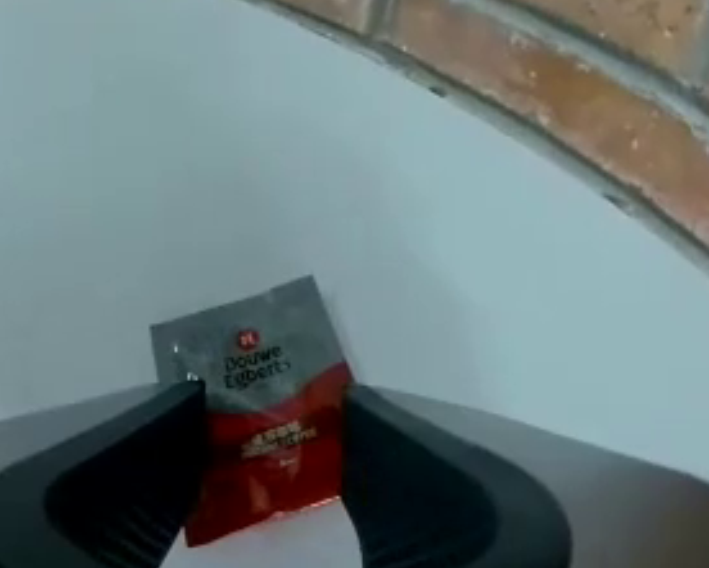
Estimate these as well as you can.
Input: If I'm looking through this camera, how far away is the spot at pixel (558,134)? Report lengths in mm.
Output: Estimated at 184 millimetres.
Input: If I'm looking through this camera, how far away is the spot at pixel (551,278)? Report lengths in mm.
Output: Estimated at 149 millimetres.
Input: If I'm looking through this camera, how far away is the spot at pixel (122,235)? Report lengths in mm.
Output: Estimated at 131 millimetres.
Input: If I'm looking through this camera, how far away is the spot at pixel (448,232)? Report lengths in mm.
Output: Estimated at 155 millimetres.
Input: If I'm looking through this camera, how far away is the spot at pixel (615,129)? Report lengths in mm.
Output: Estimated at 163 millimetres.
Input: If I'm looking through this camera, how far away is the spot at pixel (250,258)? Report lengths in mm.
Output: Estimated at 136 millimetres.
